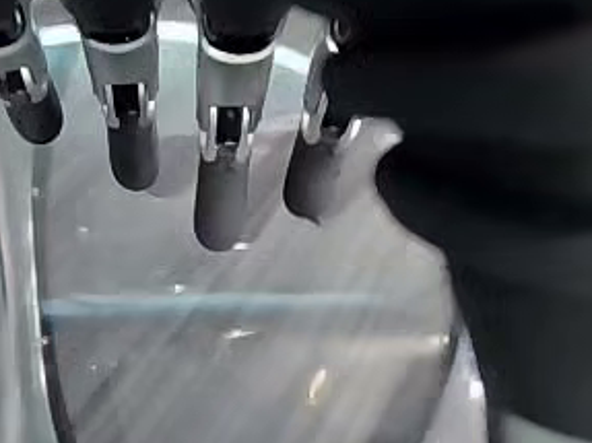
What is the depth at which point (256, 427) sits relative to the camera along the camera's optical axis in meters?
0.15

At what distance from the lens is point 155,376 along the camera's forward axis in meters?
0.15

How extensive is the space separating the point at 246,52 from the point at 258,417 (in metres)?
0.08

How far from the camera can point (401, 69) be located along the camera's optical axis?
6.4cm

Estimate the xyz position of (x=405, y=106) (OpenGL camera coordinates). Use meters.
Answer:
(0.010, 0.011, -0.066)

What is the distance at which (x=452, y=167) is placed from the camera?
68mm

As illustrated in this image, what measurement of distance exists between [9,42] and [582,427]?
4.70 inches

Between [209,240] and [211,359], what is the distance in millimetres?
29

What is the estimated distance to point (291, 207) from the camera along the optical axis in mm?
180

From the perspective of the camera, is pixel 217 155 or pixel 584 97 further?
pixel 217 155

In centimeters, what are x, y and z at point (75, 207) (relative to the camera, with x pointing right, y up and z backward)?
(-5.9, 0.4, -16.7)

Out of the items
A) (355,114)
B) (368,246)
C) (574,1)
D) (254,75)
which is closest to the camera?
(574,1)

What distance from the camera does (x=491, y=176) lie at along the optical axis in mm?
65

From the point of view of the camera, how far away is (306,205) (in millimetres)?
184

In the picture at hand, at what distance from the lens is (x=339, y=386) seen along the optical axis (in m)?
0.14

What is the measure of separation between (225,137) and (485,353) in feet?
0.31

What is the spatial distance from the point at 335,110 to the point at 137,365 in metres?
0.10

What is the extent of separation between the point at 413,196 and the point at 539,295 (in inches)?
0.65

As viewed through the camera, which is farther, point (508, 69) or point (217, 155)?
point (217, 155)

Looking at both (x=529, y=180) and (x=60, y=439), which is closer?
(x=529, y=180)

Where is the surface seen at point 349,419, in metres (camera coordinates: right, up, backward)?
(0.011, -0.043, -0.139)

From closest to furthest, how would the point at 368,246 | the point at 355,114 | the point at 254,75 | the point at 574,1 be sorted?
the point at 574,1 → the point at 355,114 → the point at 254,75 → the point at 368,246

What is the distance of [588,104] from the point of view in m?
0.05
